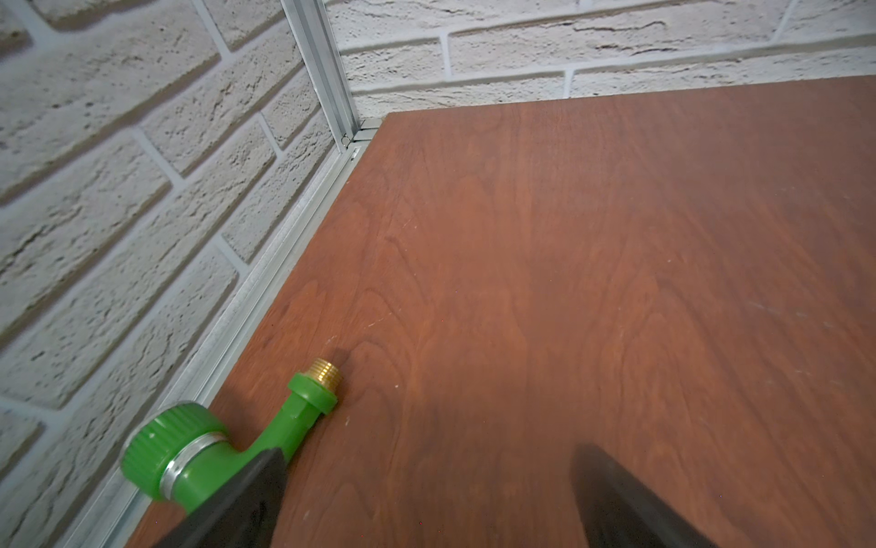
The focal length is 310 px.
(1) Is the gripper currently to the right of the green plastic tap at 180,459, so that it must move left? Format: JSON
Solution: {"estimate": true}
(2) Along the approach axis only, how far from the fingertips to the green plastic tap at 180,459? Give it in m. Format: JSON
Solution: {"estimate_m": 0.031}
